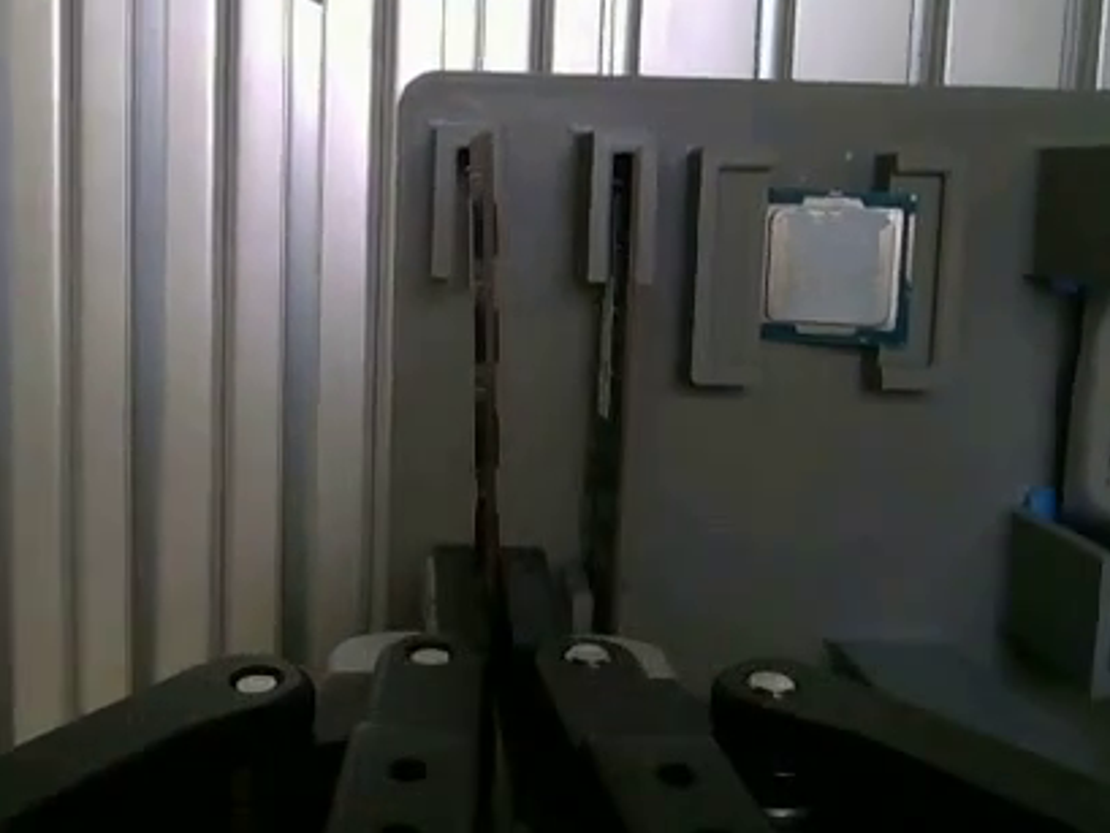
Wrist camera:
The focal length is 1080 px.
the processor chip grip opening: 3.3cm
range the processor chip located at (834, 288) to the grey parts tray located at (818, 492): 5.3cm
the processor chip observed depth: 25.8cm
